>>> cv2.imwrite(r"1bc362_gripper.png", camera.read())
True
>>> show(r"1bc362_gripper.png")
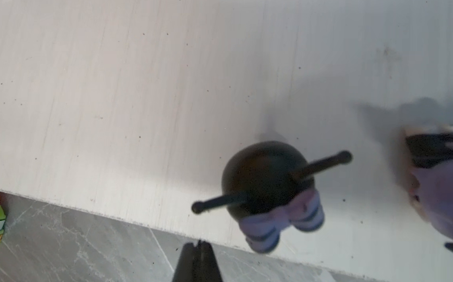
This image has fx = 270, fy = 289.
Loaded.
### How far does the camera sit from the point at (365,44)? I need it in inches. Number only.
6

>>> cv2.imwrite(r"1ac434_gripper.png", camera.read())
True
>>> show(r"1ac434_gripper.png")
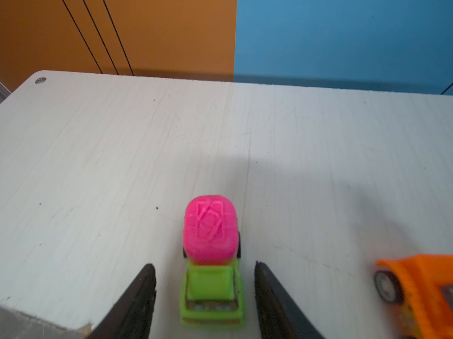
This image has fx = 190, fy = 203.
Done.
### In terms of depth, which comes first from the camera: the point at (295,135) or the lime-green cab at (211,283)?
lime-green cab at (211,283)

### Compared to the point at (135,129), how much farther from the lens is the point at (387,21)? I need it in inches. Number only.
4

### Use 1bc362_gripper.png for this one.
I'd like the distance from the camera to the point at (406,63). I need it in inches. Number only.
6

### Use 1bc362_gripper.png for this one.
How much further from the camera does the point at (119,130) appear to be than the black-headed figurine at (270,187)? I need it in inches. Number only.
2

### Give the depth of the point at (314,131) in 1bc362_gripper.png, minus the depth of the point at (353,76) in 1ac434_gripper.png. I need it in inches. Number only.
-6

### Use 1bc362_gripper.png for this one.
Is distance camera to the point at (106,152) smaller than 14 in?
yes

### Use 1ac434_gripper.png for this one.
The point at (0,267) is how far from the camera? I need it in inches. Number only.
4

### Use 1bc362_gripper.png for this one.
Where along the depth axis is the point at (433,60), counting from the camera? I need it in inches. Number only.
6

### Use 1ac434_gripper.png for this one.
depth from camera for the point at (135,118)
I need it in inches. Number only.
6

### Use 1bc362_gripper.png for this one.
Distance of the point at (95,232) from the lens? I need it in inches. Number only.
9

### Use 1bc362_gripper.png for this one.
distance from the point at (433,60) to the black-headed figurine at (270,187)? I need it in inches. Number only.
5

